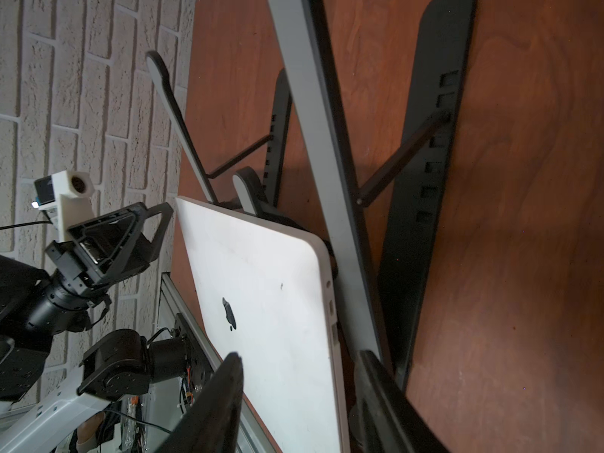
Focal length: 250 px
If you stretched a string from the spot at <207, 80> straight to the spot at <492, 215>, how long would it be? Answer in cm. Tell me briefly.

Looks like 55 cm.

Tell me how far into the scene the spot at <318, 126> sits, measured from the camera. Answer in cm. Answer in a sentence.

The depth is 9 cm.

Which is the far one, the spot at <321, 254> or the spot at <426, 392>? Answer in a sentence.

I think the spot at <426, 392>.

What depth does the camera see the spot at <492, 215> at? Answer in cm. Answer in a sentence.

The depth is 13 cm.

